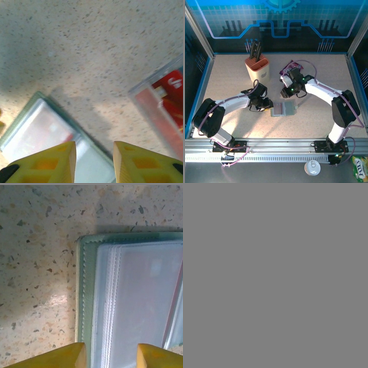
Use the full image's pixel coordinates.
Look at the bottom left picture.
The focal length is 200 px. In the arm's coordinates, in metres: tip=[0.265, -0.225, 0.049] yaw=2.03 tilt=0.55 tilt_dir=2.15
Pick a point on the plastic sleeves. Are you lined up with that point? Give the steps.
Plastic sleeves: pixel (144, 302)
Where the gripper would land: (85, 322)
Gap right in the picture: about 0.041 m
Gap up in the picture: about 0.003 m
Picture right, in the arm's axes = (cos(yaw), sin(yaw)) = (cos(2.03), sin(2.03)) = (-0.443, 0.896)
Picture up, in the arm's axes = (-sin(yaw), cos(yaw)) = (-0.896, -0.443)
Move = gap right * picture right + gap up * picture up = 0.041 * (-0.443, 0.896) + 0.003 * (-0.896, -0.443) = (-0.021, 0.035) m
Target = tip + move = (0.265, -0.225) + (-0.021, 0.035) = (0.244, -0.190) m
Distance to move = sqrt((-0.021)^2 + 0.035^2) = 0.041 m
Lined up (within 0.02 m)? 0.041 >= 0.02, so no
